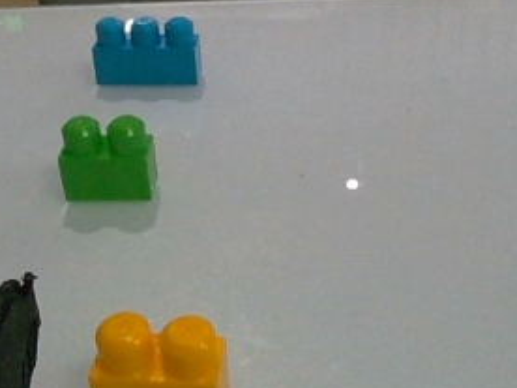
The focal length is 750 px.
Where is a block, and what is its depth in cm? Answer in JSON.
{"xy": [154, 381], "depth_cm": 35.7}
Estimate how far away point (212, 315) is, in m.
0.445
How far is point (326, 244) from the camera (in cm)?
50.1
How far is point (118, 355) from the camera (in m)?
0.353
